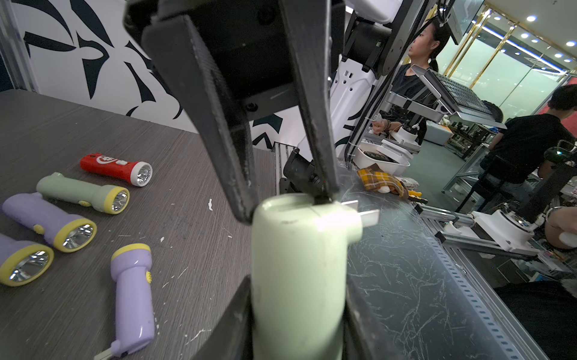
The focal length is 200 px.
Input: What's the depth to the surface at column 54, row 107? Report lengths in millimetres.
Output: 527 millimetres.
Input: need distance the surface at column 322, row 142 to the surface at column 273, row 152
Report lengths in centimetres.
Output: 70.1 centimetres.
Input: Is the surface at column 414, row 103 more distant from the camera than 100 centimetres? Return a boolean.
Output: False
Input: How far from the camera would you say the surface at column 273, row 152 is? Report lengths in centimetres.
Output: 76.1 centimetres.
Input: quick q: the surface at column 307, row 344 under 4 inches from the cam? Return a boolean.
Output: True
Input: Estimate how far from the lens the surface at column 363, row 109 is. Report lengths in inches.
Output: 29.0 inches.
